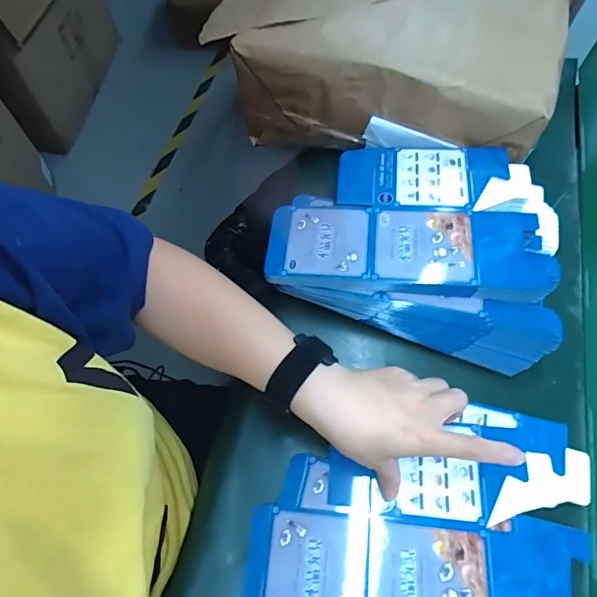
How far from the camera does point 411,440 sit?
11.85 inches

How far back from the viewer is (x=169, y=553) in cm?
38.2

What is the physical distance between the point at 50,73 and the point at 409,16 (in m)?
1.092

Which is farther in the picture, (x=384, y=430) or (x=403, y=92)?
(x=403, y=92)

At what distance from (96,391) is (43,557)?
0.079 m

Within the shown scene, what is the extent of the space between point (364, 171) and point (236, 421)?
27.1cm

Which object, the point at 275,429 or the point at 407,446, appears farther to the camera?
the point at 275,429

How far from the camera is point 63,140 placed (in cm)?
129.5

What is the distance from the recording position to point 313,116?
46.8cm

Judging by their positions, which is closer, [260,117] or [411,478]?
[411,478]

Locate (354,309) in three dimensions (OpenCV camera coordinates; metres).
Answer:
(0.052, 0.010, 0.401)

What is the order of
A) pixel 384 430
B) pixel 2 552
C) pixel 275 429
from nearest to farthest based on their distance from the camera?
pixel 2 552 → pixel 384 430 → pixel 275 429

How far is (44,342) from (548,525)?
0.382 metres

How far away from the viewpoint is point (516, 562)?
325mm

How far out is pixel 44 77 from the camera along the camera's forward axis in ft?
3.760

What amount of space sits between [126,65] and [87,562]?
4.778 feet

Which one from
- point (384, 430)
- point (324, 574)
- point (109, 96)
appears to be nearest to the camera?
point (384, 430)

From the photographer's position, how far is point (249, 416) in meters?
0.398

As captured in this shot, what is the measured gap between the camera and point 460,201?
40.1cm

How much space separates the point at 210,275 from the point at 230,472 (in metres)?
0.174

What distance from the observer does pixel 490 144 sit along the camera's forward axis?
1.391 ft

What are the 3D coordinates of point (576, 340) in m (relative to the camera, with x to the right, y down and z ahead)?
(0.267, 0.040, 0.412)

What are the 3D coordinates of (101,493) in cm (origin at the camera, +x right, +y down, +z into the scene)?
(-10.2, 10.1, 22.4)
